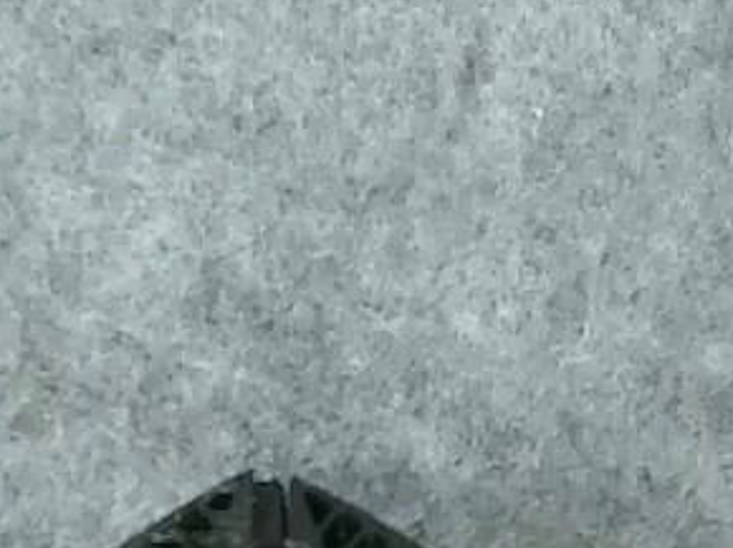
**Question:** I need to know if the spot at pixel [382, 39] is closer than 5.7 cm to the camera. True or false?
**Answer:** false

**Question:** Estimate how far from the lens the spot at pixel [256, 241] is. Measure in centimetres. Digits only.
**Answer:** 13.9

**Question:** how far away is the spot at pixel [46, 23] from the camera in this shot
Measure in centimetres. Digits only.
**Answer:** 13.7

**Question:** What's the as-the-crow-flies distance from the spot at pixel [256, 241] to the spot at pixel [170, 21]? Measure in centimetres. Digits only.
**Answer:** 2.8

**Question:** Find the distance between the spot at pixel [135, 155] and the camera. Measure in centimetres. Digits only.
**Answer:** 13.7

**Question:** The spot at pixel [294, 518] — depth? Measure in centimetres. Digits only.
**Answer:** 12.2

